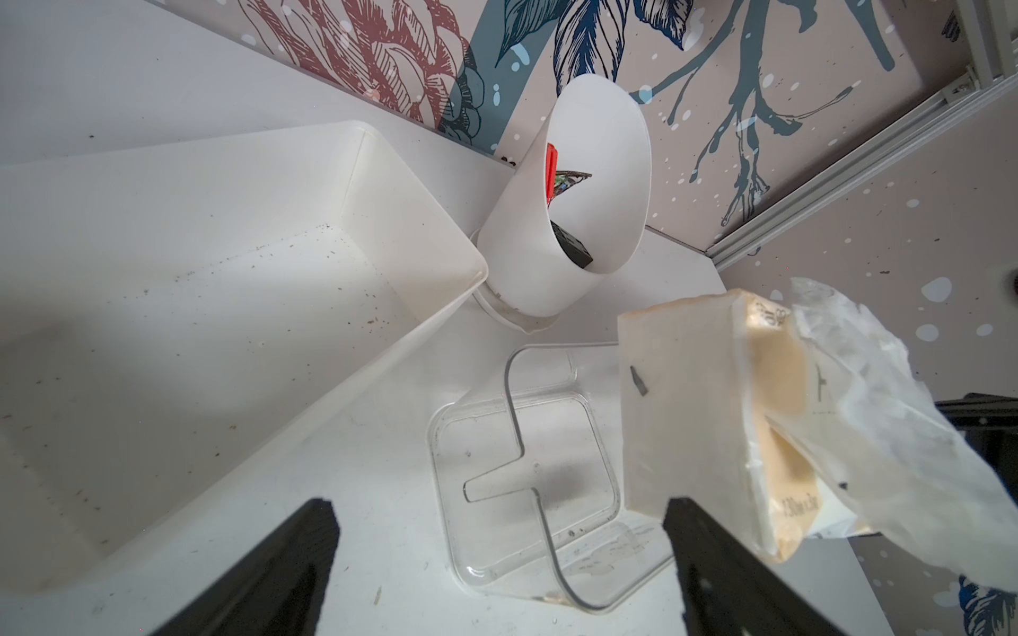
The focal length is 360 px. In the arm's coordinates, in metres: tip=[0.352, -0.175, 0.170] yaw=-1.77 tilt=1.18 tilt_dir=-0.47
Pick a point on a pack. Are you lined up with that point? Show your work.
Pack: at (689, 413)
Going straight down, the gripper lands at: (355, 554)
Offset right in the image ~ 0.077 m
Offset up in the image ~ 0.037 m
Image right, in the arm's axes = (cos(yaw), sin(yaw)) = (cos(-1.77), sin(-1.77)) = (-0.198, -0.980)
Image up, in the arm's axes = (-sin(yaw), cos(yaw)) = (0.980, -0.198)
Move = offset right * image right + offset up * image up = 0.077 * (-0.198, -0.980) + 0.037 * (0.980, -0.198) = (0.021, -0.083) m
Target = tip + move = (0.352, -0.175) + (0.021, -0.083) = (0.373, -0.258) m
Distance to move = sqrt(0.021**2 + (-0.083)**2) = 0.086 m
Lined up (within 0.02 m)? 0.086 >= 0.02, so no
